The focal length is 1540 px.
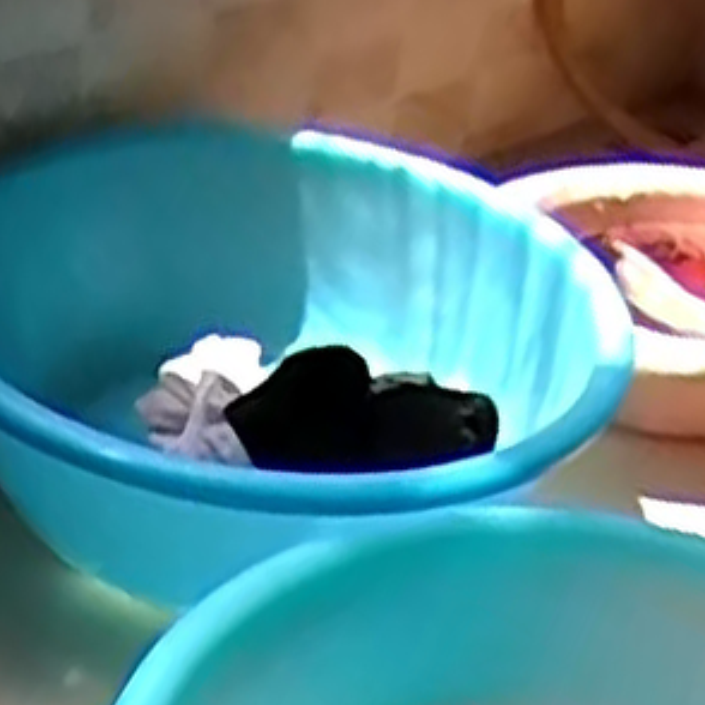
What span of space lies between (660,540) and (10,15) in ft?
1.524

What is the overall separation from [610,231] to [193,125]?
0.960 ft

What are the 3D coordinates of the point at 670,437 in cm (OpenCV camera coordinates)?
(19.7, 5.4, 97.1)

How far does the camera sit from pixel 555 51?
123.6cm

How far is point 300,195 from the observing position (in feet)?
3.148

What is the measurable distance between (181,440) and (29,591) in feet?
0.435

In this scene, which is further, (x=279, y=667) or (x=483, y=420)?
(x=483, y=420)

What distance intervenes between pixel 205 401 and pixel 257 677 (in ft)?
0.756

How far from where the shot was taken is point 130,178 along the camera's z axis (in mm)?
939

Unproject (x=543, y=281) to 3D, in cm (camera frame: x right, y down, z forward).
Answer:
(10.5, -3.8, 87.0)

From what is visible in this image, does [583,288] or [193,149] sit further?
[193,149]

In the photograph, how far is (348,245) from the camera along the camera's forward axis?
0.975 m

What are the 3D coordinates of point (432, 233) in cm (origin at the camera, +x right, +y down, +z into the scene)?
(4.7, -7.0, 93.6)

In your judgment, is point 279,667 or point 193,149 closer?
point 279,667

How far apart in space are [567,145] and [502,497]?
0.660 metres

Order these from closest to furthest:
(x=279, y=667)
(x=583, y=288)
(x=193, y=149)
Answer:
(x=279, y=667), (x=583, y=288), (x=193, y=149)

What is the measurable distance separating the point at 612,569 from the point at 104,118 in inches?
17.34

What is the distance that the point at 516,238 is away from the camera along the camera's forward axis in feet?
2.924

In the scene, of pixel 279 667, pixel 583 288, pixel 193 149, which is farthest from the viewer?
pixel 193 149

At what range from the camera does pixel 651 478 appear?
102.0 cm

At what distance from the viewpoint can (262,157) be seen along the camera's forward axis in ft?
3.172

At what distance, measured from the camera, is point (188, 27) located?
3.121 ft

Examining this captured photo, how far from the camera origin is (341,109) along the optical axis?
1.159 meters
